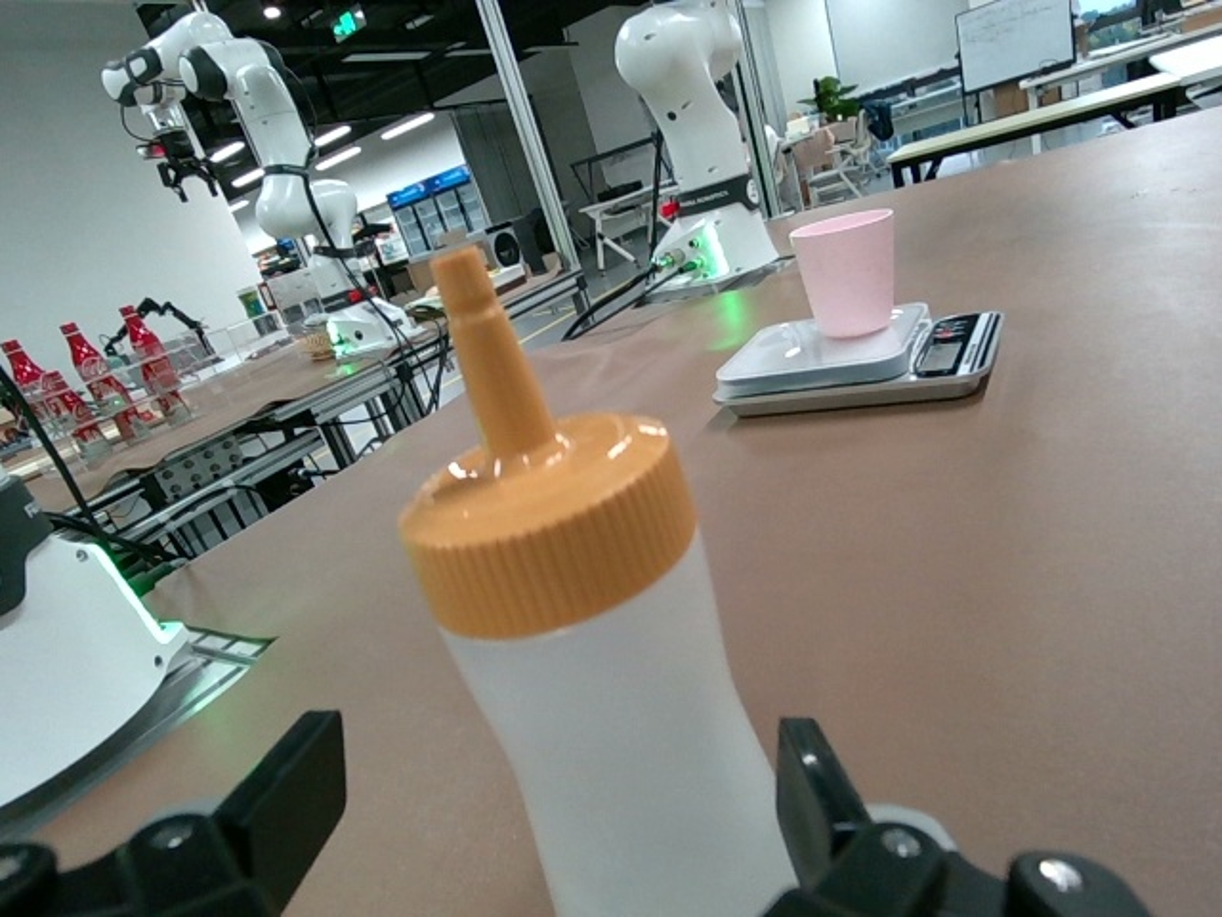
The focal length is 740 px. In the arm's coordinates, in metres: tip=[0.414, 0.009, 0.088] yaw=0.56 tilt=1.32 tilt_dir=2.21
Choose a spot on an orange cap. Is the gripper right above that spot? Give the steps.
Orange cap: at (545, 526)
Going straight down, the gripper lands at: (567, 730)
Gap right in the picture: about 0.020 m, ignoring height (the point only appears left of the landing spot because of the viewpoint)
Gap up in the picture: about -0.030 m, ignoring height (the point only appears above the landing spot because of the viewpoint)
Picture right, in the arm's axes = (cos(yaw), sin(yaw)) = (cos(0.56), sin(0.56)) = (0.847, 0.531)
Picture up, in the arm's axes = (-sin(yaw), cos(yaw)) = (-0.531, 0.847)
Move = gap right * picture right + gap up * picture up = 0.020 * (0.847, 0.531) + (-0.030) * (-0.531, 0.847) = (0.033, -0.015) m
New position = tip + move = (0.414, 0.009) + (0.033, -0.015) = (0.447, -0.006) m
Length of the move = sqrt(0.033^2 + (-0.015)^2) = 0.036 m
Lined up (within 0.02 m)? 0.036 >= 0.02, so no
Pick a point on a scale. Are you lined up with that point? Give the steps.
Scale: at (791, 367)
Going straight down, the gripper lands at: (567, 730)
Gap right in the picture: about 0.133 m
Gap up in the picture: about 0.404 m
Picture right, in the arm's axes = (cos(yaw), sin(yaw)) = (cos(0.56), sin(0.56)) = (0.847, 0.531)
Picture up, in the arm's axes = (-sin(yaw), cos(yaw)) = (-0.531, 0.847)
Move = gap right * picture right + gap up * picture up = 0.133 * (0.847, 0.531) + 0.404 * (-0.531, 0.847) = (-0.102, 0.413) m
New position = tip + move = (0.414, 0.009) + (-0.102, 0.413) = (0.312, 0.422) m
Length of the move = sqrt((-0.102)^2 + 0.413^2) = 0.425 m
Lined up (within 0.02 m)? 0.425 >= 0.02, so no
